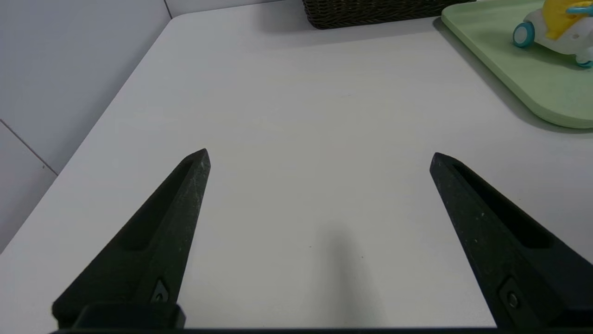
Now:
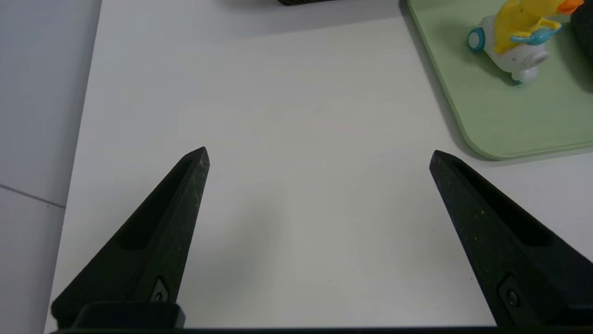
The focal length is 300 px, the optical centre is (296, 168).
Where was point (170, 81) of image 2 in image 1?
[204, 80]
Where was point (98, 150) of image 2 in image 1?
[119, 129]
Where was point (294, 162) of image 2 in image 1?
[324, 135]
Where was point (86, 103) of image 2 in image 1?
[122, 96]
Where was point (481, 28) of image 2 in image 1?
[527, 21]
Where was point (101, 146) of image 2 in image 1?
[122, 126]
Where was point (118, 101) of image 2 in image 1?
[151, 94]
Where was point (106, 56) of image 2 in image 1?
[151, 67]
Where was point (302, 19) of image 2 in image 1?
[337, 37]
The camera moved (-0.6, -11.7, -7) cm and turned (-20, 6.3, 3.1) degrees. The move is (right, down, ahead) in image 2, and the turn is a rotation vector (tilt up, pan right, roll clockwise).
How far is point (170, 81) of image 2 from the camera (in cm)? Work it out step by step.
Same point in image 1: (204, 80)
Lens distortion: small
Corrected for the turn = (204, 80) rotated by (20, -6.3, -3.1) degrees = (135, -53)
Shift in y = -53 - 81 = -134 px
Pixels from centre = -53 - 168 = -221 px
Depth = (focal length * move down - pixels from centre * move ahead) / shift = (300 * (-11.7) - (-221) * (-7)) / (-134) = (-3510 - 1547) / (-134) = -5057 / (-134) = 37.7 cm
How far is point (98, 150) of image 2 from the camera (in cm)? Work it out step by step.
Same point in image 1: (119, 129)
Lens distortion: small
Corrected for the turn = (119, 129) rotated by (20, -6.3, -3.1) degrees = (41, 17)
Shift in y = 17 - 150 = -133 px
Pixels from centre = 17 - 168 = -151 px
Depth = (focal length * move down - pixels from centre * move ahead) / shift = (300 * (-11.7) - (-151) * (-7)) / (-133) = (-3510 - 1057) / (-133) = -4567 / (-133) = 34.3 cm
